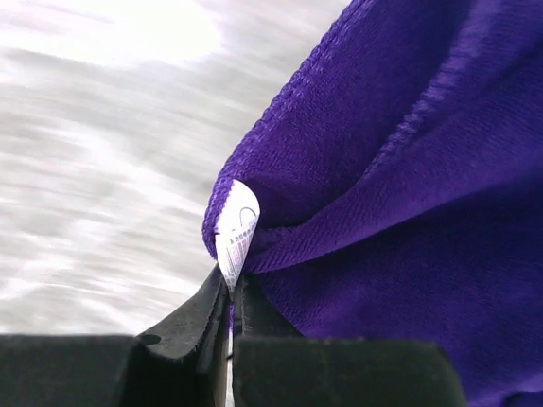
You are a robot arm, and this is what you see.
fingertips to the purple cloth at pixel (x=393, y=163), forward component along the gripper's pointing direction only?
2.3 centimeters.

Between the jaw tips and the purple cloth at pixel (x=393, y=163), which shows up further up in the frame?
The purple cloth at pixel (x=393, y=163).

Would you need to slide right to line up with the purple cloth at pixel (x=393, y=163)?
Yes.

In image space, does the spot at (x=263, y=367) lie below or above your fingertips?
Below.

